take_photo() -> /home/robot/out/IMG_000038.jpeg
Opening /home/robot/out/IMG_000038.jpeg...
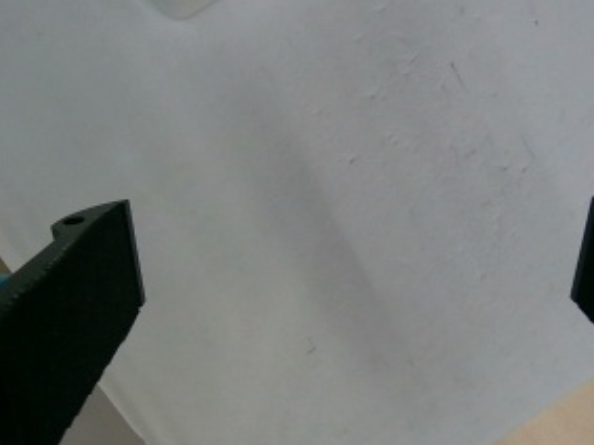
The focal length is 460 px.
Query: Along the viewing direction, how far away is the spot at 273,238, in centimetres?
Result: 22.7
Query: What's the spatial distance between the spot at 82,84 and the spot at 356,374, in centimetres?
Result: 19.6
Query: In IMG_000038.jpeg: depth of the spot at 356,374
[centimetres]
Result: 23.6
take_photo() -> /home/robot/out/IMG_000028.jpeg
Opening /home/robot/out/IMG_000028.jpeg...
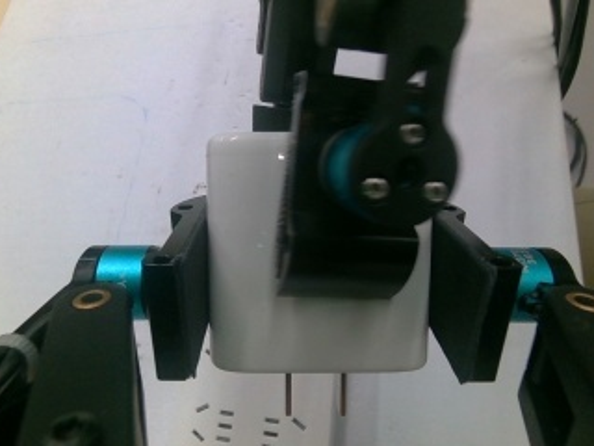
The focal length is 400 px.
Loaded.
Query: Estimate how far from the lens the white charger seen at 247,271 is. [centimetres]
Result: 8.9
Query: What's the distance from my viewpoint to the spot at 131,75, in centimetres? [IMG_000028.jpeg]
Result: 35.4
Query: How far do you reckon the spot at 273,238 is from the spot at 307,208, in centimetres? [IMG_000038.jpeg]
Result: 2.2
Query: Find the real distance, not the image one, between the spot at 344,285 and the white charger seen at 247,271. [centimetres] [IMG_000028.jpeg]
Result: 2.2
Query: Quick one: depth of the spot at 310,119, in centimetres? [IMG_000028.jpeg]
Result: 7.2
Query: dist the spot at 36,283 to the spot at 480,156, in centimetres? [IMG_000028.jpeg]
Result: 32.8
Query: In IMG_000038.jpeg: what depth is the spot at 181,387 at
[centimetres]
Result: 23.1
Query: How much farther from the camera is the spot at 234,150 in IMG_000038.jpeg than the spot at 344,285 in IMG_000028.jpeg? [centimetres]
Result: 14.1
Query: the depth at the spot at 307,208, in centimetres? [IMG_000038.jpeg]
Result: 22.6
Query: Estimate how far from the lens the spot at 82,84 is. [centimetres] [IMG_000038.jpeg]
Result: 21.5
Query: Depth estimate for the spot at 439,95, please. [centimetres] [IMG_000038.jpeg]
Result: 22.5
